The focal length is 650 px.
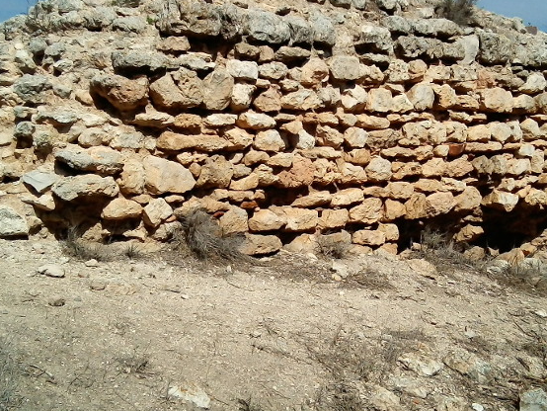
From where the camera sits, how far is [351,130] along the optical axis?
5977mm

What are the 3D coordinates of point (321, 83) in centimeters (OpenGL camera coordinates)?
(43, 110, -584)

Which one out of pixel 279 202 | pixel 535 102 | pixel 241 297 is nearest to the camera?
pixel 241 297

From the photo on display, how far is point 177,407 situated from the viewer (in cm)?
328

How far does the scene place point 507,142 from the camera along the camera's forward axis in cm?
681

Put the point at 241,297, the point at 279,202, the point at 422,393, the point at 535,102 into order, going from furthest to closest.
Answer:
the point at 535,102 > the point at 279,202 > the point at 241,297 > the point at 422,393

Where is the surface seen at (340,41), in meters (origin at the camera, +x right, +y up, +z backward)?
(0.63, 1.56, -6.11)

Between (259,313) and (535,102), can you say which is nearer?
(259,313)

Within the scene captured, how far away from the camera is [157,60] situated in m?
5.15

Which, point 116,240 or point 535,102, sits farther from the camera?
point 535,102

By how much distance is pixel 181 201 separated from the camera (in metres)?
5.40

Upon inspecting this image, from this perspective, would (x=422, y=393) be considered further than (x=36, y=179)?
No

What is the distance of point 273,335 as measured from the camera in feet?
13.9

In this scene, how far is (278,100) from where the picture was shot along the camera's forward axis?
559 centimetres

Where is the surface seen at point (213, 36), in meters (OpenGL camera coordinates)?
(-0.49, 1.40, -5.37)

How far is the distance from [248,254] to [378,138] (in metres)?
1.65

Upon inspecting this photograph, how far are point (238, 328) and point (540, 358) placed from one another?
217 centimetres

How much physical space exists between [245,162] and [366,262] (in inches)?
57.5

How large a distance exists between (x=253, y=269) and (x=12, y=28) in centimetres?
317

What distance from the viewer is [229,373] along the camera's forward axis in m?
3.69

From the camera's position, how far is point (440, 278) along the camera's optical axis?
236 inches

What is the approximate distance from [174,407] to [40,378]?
0.64 m

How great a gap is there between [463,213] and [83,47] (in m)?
4.08
